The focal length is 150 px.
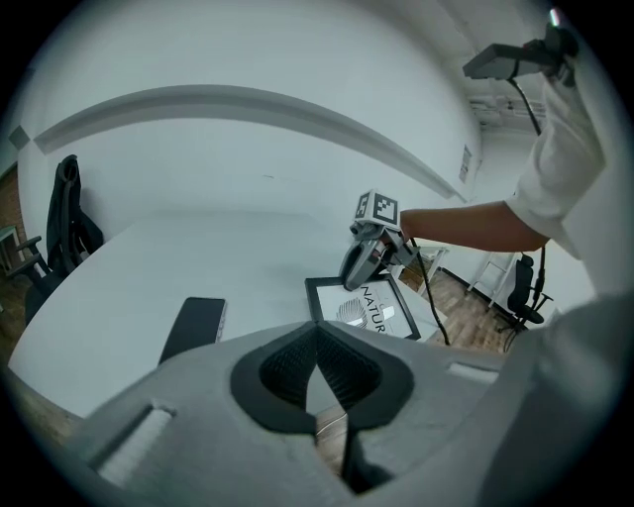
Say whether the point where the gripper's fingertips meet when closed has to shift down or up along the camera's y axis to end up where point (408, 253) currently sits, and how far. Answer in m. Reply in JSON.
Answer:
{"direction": "up", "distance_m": 0.051}

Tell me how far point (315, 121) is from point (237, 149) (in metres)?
0.603

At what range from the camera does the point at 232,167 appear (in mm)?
860

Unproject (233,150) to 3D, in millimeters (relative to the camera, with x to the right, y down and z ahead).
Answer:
(-571, -689, 809)

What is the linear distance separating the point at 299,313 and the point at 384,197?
26.3 cm

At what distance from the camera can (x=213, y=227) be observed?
580mm

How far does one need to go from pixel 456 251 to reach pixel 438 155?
2161mm

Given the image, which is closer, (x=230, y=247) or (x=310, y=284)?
(x=310, y=284)

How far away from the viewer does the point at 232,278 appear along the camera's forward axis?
0.316 meters

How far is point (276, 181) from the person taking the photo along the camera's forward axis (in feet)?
3.350

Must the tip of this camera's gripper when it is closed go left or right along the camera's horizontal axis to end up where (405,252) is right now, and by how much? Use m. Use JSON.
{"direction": "right", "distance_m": 0.155}

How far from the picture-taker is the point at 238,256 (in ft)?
1.335

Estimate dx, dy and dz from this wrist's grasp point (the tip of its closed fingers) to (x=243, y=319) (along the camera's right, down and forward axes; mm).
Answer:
(-137, 62, 119)

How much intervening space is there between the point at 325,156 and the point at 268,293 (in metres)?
1.147

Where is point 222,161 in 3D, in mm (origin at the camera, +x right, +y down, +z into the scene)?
(-646, -611, 815)

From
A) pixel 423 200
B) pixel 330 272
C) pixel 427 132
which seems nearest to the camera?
pixel 330 272

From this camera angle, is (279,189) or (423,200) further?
(423,200)

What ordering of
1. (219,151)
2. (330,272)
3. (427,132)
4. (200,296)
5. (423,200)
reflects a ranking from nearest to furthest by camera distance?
(200,296) → (330,272) → (219,151) → (427,132) → (423,200)

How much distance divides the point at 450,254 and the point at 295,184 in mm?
3405

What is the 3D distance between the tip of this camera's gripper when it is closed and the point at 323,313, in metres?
0.118

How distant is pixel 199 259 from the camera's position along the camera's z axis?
34.7 cm

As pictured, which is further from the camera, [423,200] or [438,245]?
[423,200]

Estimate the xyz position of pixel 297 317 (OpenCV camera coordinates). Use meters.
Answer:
(-0.038, 0.120, 0.263)

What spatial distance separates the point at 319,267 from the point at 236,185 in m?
0.912

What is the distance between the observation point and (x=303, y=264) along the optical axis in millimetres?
446

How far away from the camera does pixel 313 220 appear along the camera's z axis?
3.453 feet

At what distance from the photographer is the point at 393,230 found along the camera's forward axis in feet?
0.768
